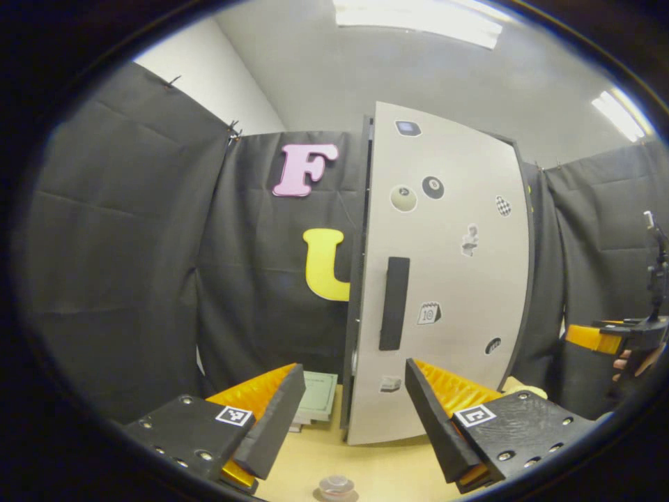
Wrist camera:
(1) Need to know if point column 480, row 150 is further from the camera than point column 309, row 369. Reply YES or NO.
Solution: NO
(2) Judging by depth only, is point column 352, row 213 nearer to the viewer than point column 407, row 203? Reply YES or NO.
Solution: NO
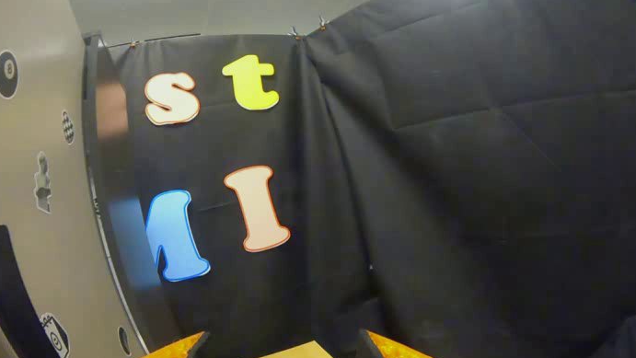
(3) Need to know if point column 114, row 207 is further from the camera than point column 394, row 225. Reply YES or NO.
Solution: NO
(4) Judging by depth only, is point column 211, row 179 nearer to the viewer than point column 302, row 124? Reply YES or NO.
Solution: YES
